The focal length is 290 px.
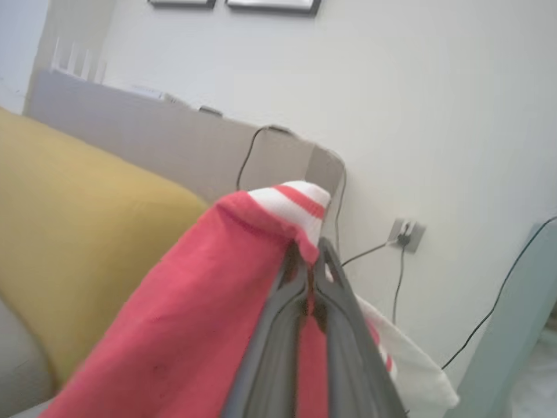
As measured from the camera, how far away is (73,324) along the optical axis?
562mm

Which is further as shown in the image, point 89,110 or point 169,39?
point 169,39

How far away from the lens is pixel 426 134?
845mm

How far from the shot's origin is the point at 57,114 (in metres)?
1.304

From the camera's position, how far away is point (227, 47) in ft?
3.950

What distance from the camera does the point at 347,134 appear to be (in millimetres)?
957

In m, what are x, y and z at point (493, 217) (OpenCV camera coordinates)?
(0.627, 0.027, 0.761)

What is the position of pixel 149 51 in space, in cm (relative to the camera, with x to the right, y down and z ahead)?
(-63.7, -78.1, 142.0)

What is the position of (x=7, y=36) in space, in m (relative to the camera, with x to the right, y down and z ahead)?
(-1.656, -1.050, 1.735)

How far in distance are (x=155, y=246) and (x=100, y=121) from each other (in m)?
0.826

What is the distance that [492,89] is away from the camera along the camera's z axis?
75.7 cm

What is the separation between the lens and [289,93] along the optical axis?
1.064 m

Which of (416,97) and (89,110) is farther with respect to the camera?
(89,110)

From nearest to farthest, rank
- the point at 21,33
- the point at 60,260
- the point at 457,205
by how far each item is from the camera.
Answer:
the point at 60,260
the point at 457,205
the point at 21,33

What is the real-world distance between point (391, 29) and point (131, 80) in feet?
4.200

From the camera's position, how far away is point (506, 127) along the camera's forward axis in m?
0.743

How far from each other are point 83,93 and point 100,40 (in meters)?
0.459

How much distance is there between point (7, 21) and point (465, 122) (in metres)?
2.639

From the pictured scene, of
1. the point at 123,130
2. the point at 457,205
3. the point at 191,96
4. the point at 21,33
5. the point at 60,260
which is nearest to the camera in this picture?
the point at 60,260

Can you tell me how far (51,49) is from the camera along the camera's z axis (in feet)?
4.652

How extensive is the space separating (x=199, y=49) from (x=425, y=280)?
1.319 metres

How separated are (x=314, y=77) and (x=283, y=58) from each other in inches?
6.31

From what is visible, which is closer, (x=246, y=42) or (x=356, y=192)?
(x=356, y=192)
